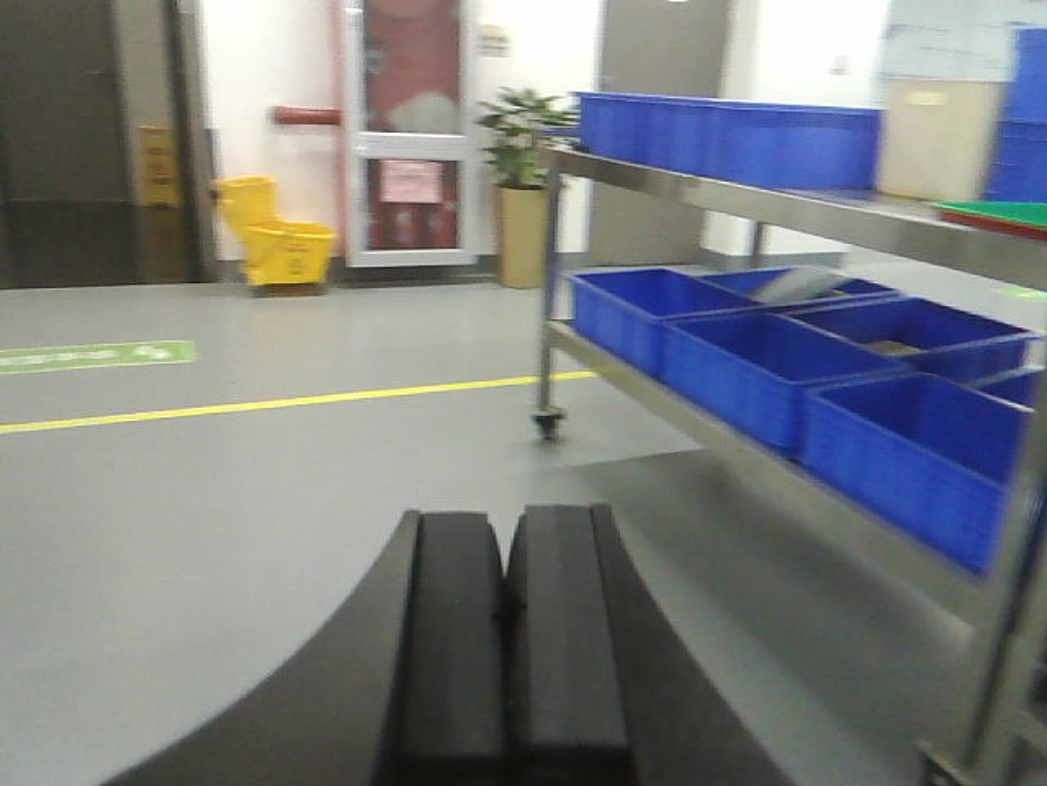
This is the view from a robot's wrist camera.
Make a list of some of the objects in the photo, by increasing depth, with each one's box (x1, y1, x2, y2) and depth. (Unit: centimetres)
1. metal shelf cart: [533, 149, 1047, 786]; 112.3 cm
2. blue plastic bin: [802, 375, 1027, 573]; 124.7 cm
3. green tray: [934, 201, 1047, 241]; 130.3 cm
4. beige box: [877, 79, 1006, 201]; 158.4 cm
5. blue plastic bin: [664, 311, 905, 455]; 160.9 cm
6. blue plastic bin: [708, 102, 882, 190]; 162.7 cm
7. blue plastic bin: [641, 97, 717, 175]; 174.1 cm
8. blue plastic bin: [576, 92, 651, 162]; 200.3 cm
9. blue plastic bin: [571, 269, 757, 377]; 200.7 cm
10. blue plastic bin: [789, 298, 1039, 382]; 202.6 cm

